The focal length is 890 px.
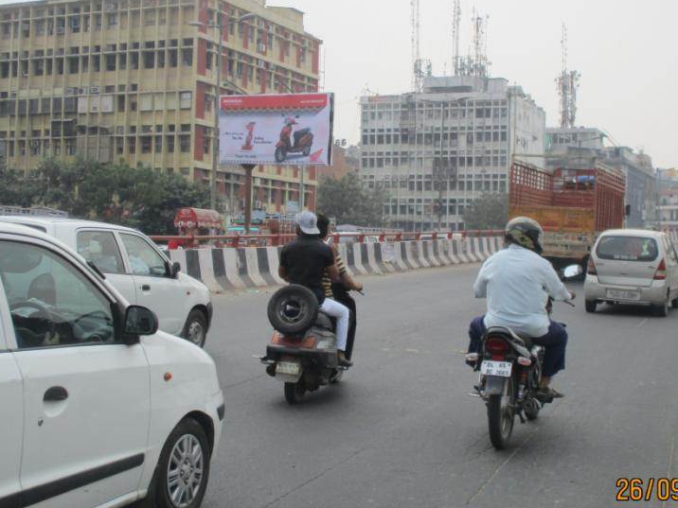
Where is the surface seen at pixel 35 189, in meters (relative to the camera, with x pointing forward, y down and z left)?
(54.23, -3.91, 18.41)

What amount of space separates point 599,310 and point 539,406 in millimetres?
10703

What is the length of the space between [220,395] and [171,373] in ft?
2.20

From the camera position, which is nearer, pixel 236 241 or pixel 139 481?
pixel 139 481

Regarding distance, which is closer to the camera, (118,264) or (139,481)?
(139,481)

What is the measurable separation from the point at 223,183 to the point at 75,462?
66824 millimetres

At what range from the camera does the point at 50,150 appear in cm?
6980

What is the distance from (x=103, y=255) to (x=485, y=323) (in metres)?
4.66

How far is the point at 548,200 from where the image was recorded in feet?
91.2

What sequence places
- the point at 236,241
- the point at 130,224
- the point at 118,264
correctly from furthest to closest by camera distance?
the point at 130,224, the point at 236,241, the point at 118,264

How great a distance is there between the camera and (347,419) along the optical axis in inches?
295

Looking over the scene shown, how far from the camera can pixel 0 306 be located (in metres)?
3.53

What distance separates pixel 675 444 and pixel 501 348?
166cm

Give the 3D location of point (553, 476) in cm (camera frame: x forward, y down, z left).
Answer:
(592, 149, -143)

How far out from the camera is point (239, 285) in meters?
19.7

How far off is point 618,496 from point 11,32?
244 feet

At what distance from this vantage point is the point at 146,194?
4720cm

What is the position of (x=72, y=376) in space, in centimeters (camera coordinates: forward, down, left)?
(382, 52, 114)

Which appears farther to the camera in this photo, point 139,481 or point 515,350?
point 515,350

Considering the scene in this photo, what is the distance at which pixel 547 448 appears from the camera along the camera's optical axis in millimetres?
6664

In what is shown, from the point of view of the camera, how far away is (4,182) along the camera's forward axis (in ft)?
186

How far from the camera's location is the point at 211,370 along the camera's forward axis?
5015 mm

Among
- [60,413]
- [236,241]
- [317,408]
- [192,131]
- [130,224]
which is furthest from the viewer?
[192,131]
